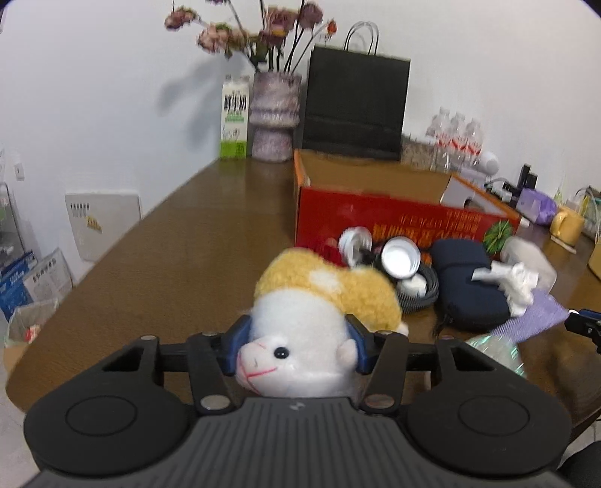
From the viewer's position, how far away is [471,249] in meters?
0.28

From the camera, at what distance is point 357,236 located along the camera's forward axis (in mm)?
295

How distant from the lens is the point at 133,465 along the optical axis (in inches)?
1.32

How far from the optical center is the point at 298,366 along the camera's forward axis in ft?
0.34

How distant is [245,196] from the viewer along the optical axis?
0.47 metres

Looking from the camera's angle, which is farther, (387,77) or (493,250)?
(387,77)

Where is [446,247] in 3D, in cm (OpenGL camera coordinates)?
(17.0, 0.4, -29.1)

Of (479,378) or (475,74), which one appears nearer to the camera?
(479,378)

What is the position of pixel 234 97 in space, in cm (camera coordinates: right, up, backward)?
(-16.5, 39.8, -63.7)

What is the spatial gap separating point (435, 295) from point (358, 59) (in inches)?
24.26

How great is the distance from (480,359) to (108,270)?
321 mm

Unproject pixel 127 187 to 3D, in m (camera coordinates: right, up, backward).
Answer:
(-0.622, 0.234, -0.865)

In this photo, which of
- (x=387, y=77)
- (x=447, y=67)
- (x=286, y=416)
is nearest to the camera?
(x=286, y=416)

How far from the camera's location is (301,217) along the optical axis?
30.6cm

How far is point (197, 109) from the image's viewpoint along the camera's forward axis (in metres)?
0.74

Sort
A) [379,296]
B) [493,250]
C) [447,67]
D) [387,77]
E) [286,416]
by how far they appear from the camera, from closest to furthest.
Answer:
[286,416] < [379,296] < [493,250] < [387,77] < [447,67]

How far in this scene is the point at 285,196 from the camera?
18.73 inches

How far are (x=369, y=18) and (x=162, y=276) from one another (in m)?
0.84

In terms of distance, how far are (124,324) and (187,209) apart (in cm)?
24.3

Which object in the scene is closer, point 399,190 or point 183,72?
point 399,190

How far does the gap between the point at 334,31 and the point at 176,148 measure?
59.6 centimetres

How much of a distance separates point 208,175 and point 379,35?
625 millimetres

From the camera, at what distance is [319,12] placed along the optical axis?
458 mm
